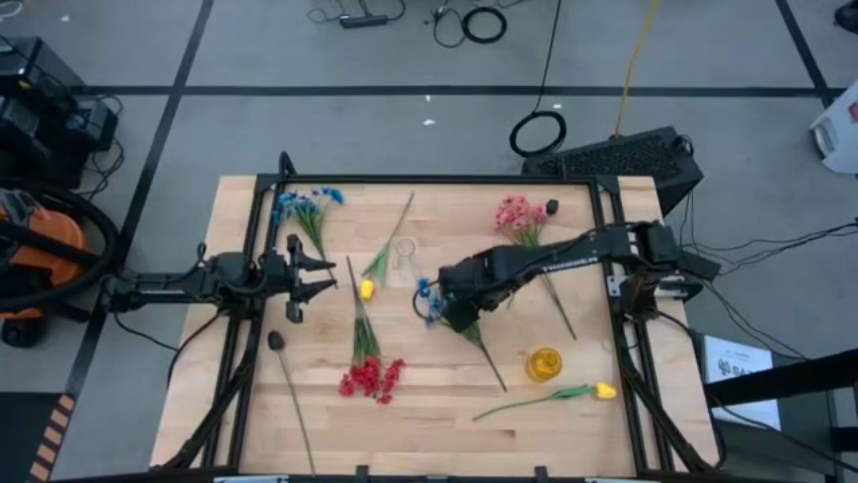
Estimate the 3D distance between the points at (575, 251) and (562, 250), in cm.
2.1
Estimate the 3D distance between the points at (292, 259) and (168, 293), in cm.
26.5
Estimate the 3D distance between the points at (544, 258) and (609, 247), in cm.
10.0
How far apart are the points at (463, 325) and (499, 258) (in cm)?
19.7
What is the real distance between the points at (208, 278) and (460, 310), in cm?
51.2
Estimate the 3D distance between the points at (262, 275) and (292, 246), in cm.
8.4
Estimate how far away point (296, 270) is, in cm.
88.7
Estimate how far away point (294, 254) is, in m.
0.90
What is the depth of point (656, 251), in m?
0.68
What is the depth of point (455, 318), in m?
0.86
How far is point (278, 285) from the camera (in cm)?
83.5
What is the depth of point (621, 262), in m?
0.67
